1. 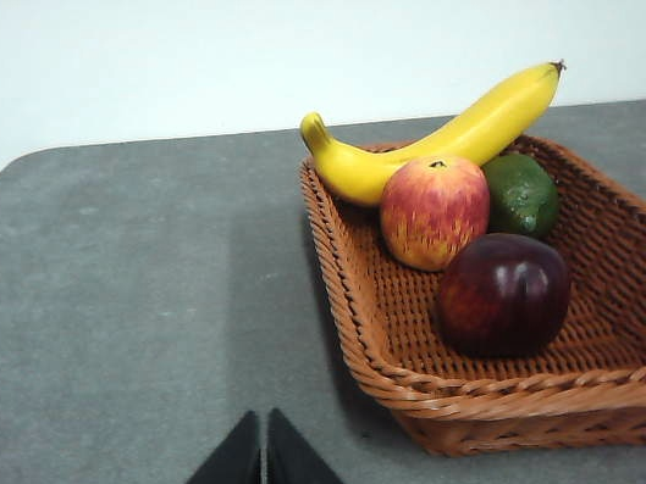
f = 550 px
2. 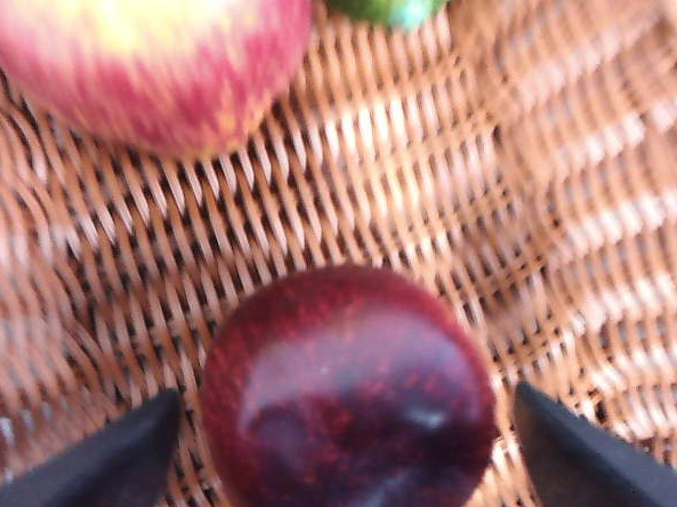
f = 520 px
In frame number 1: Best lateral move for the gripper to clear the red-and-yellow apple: left.
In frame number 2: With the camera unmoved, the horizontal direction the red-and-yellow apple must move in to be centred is right.
